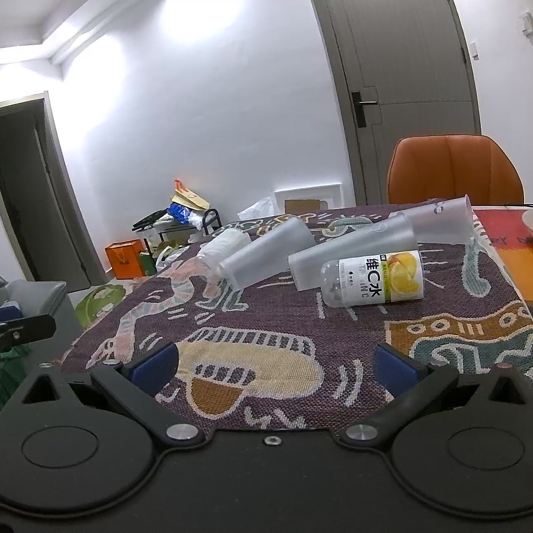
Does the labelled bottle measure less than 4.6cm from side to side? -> no
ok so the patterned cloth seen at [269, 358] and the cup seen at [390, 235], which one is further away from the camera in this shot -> the cup
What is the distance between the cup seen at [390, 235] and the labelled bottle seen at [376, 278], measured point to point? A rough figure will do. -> 9cm
